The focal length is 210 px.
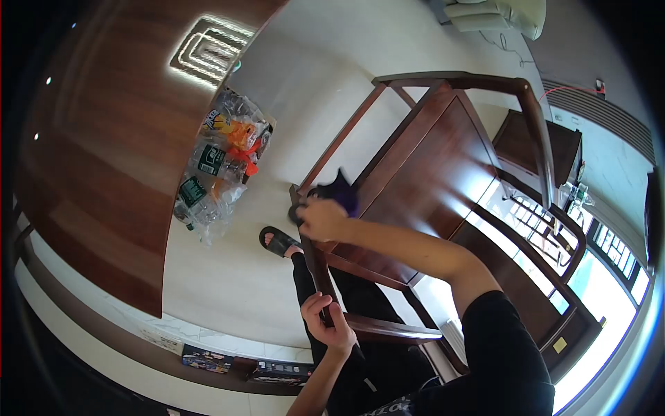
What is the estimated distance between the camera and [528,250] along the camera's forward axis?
1.511ft

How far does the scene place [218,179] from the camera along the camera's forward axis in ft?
1.479

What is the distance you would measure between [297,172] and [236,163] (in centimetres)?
43.6

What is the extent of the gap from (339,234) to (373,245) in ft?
0.273

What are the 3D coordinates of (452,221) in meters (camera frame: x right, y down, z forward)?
(0.416, 0.005, 0.694)

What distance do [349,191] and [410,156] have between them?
185 millimetres

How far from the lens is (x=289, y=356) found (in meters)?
1.502

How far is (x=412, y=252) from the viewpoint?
338 millimetres

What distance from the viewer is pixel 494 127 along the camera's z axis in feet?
3.371

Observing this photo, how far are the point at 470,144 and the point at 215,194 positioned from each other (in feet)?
2.407

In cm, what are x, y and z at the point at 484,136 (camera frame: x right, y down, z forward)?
(47.4, -26.9, 52.6)

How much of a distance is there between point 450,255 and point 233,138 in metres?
0.494

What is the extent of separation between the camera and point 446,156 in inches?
21.16

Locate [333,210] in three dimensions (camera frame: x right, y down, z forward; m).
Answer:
(-0.008, -0.022, 0.456)

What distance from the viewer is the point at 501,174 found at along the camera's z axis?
623mm

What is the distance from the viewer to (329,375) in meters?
0.338

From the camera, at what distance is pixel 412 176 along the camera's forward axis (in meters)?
0.540
